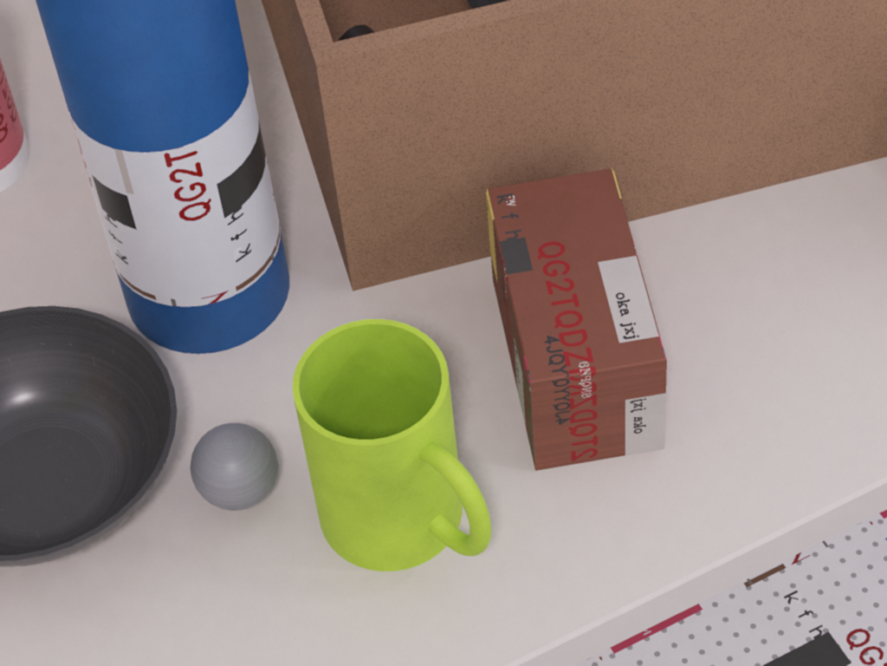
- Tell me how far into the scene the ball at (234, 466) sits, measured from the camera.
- About 40.0 inches from the camera.
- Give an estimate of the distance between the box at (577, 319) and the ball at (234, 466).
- Close to 7.0 inches.
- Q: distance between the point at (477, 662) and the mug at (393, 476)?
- Best guess: 4.0 inches.
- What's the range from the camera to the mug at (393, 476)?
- Somewhere near 37.7 inches.
